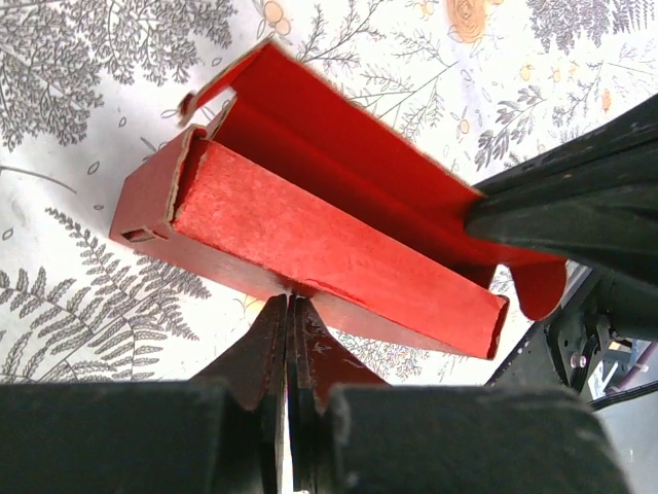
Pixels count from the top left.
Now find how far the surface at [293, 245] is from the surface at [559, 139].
about 34.0 centimetres
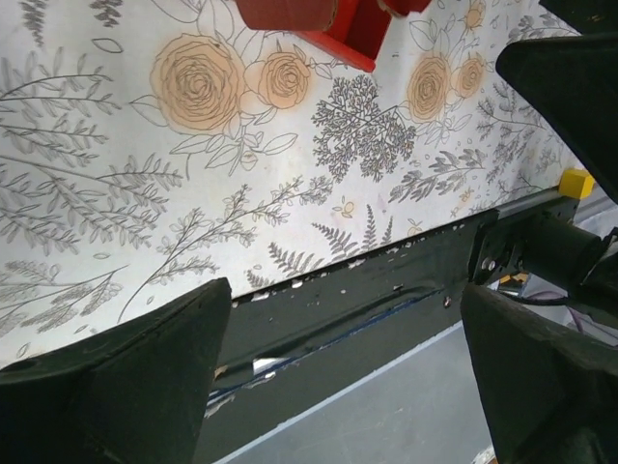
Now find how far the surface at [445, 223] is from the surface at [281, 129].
about 18.2 centimetres
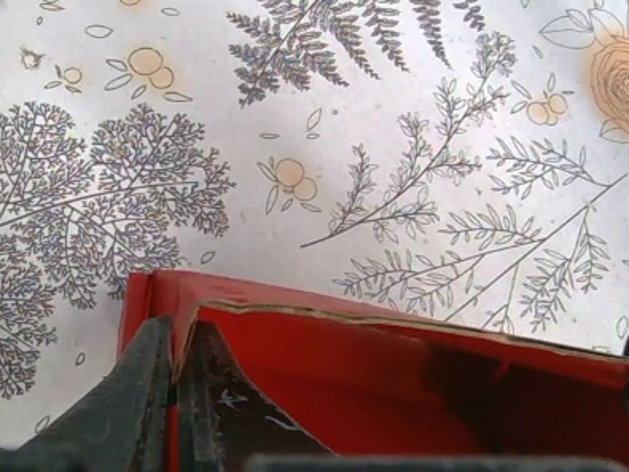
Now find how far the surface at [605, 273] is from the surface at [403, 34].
about 11.6 centimetres
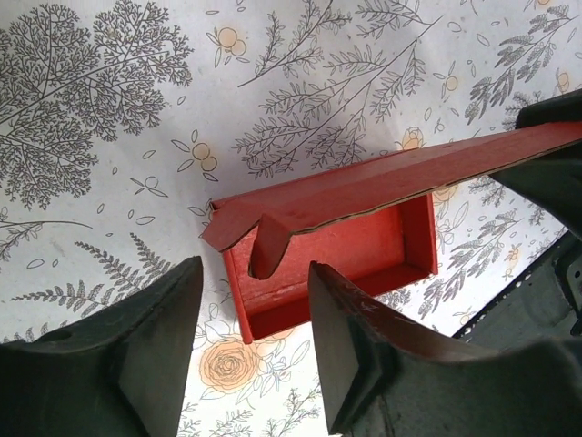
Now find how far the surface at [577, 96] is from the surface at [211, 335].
about 21.2 centimetres
